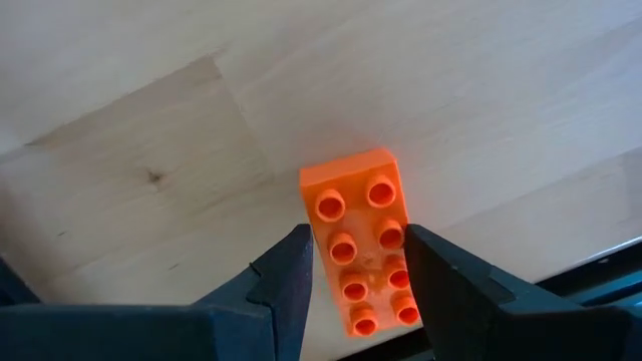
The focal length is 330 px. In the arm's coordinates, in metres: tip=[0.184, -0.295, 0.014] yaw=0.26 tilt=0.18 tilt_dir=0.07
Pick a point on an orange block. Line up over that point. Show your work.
Orange block: at (360, 241)
Where the gripper would land: (353, 241)
Offset right in the image ~ 0.002 m
Offset up in the image ~ 0.000 m
Image right, in the arm's axes = (cos(yaw), sin(yaw)) = (cos(0.26), sin(0.26)) = (0.966, 0.257)
Image up, in the arm's axes = (-sin(yaw), cos(yaw)) = (-0.257, 0.966)
Move = offset right * image right + offset up * image up = 0.002 * (0.966, 0.257) + 0.000 * (-0.257, 0.966) = (0.002, 0.001) m
Target = tip + move = (0.184, -0.295) + (0.002, 0.001) = (0.186, -0.294) m
Distance to move = sqrt(0.002**2 + 0.001**2) = 0.002 m
Already lined up (within 0.02 m)? 0.002 < 0.02, so yes
